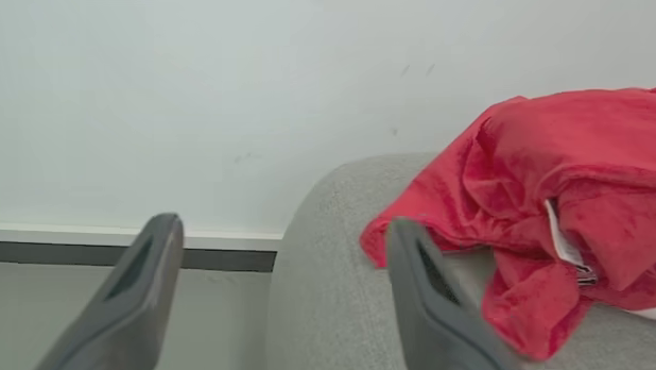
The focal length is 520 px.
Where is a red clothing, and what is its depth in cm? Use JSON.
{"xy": [641, 157], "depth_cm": 23.9}
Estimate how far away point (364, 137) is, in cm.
71.0
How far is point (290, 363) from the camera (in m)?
0.373
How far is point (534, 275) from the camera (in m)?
0.260
